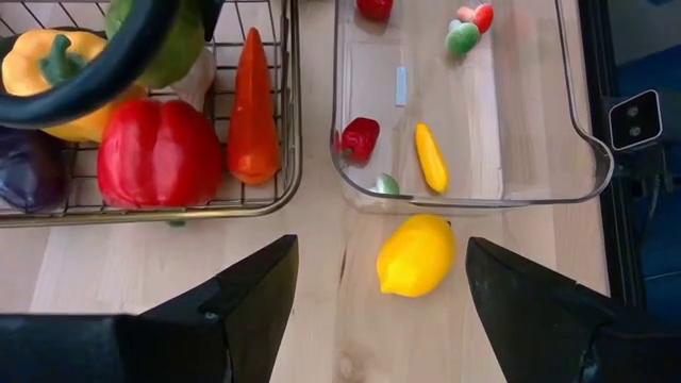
[request] Tell me the depth offset from the spot at pixel <248, 326> to the lemon at <418, 255>. Measure in cm.
[reply] 17.9 cm.
[request] Is the red pepper at <160, 154> or the spot at pixel <142, 271> the nearer one?
[reply] The red pepper at <160, 154>.
[request] Which is the more faraway one, the spot at pixel <161, 352> or the spot at pixel <354, 155>?
[reply] The spot at pixel <354, 155>.
